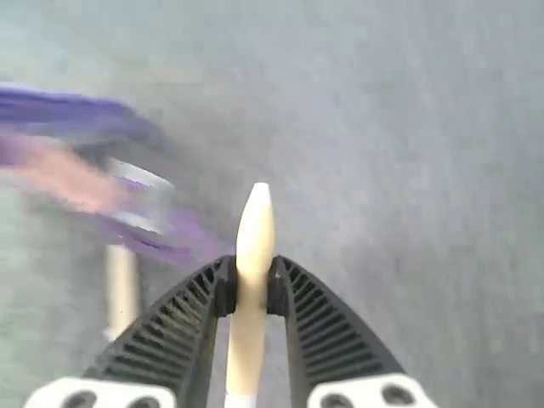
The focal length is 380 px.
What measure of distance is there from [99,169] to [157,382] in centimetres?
23.8

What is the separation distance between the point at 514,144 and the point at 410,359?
0.497ft

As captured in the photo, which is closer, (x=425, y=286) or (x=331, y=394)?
(x=331, y=394)

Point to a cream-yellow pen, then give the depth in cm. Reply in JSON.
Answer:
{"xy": [253, 224], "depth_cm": 12.7}

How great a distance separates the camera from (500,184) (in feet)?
0.787

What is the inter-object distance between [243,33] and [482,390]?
0.291 metres

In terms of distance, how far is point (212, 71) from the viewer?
0.299 meters

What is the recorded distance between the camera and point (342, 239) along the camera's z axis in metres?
0.241

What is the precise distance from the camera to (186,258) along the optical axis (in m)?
0.250

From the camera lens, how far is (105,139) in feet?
0.952

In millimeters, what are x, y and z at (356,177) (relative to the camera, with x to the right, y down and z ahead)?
(51, -18, 254)

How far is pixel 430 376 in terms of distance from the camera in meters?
0.208

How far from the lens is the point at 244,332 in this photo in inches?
5.20

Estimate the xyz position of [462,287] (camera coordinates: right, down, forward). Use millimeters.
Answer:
(105, 48, 222)

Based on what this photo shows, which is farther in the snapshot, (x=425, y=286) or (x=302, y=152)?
(x=302, y=152)

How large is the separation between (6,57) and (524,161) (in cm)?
41.7

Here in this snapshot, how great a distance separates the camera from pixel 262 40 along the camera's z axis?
11.89 inches

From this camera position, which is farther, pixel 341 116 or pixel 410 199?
pixel 341 116
